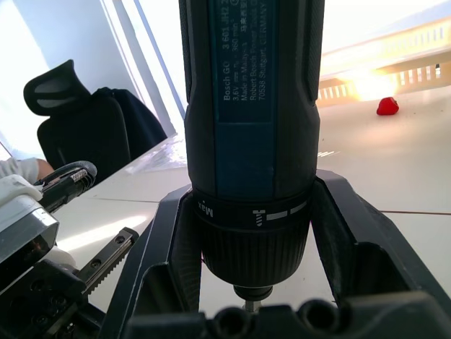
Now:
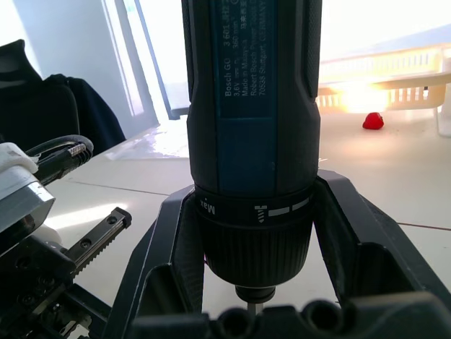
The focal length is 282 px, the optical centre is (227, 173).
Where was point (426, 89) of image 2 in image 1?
[437, 67]
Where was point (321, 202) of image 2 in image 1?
on the gripper
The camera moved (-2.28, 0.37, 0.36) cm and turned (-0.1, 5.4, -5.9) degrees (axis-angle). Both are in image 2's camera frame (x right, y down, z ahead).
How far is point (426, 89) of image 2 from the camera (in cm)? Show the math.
Same point in image 1: (437, 67)
Lens distortion: small
Corrected for the turn = (437, 67) rotated by (0.1, -5.4, 5.9) degrees = (407, 93)
Parallax in x = 407 - 426 = -19 px
Pixels from centre = 407 - 227 = 180 px
Depth = (focal length * move right - pixels from centre * move ahead) / parallax = (282 * (-2.28) - 180 * 0.36) / (-19) = (-642.96 - 64.8) / (-19) = -707.76 / (-19) = 37.3 cm
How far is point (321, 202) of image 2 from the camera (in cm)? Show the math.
Same point in image 1: it moves with the camera, so can't triangulate
Depth ~ 7.8 cm
